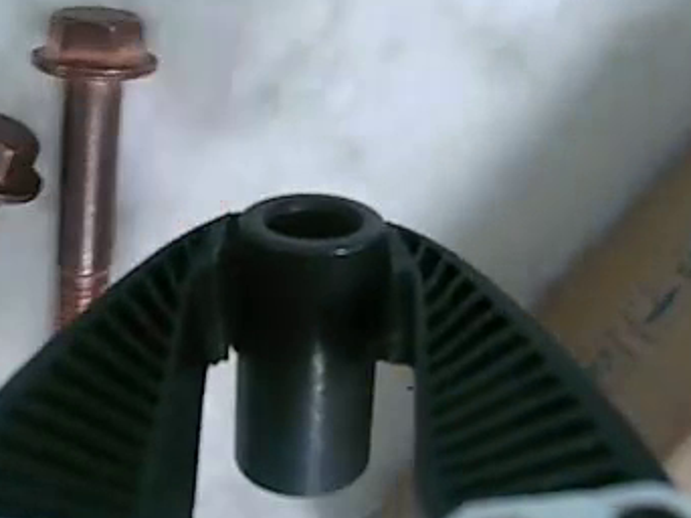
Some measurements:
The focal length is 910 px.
<question>The black sleeve — real length? Reply in plain English.</question>
<answer>Roughly 0.04 m at its longest.</answer>
<question>Report the depth value at the black sleeve. Reply in plain English.</question>
<answer>The depth is 0.12 m.</answer>
<question>For a two-finger grasp, how wide is the black sleeve? Reply in plain English.</question>
<answer>The black sleeve: about 0.02 m.</answer>
